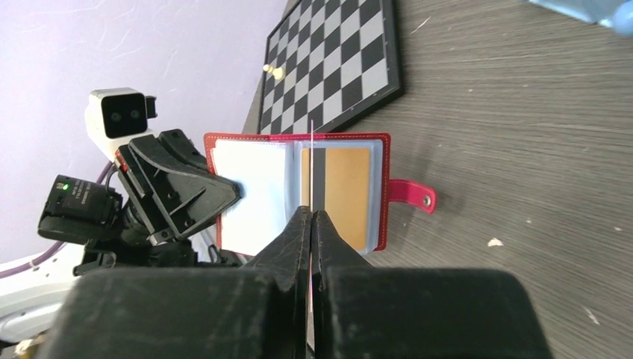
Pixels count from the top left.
Has the spot at pixel (328, 104) got more than 19 centimeters of space between it and the camera?
Answer:
Yes
If I'm looking through this camera, how far away is the spot at pixel (517, 183)? Roughly is fine. Reply in plain English.
Answer:
23 centimeters.
Which is closest to the camera between the spot at pixel (178, 84) and the spot at pixel (611, 272)? Reply in plain English.
Answer:
The spot at pixel (611, 272), I think.
Tell me how far into the scene the spot at pixel (193, 127) sits, measured from the camera. Roughly is fine. Reply in plain English.
Answer:
Looks like 72 centimeters.
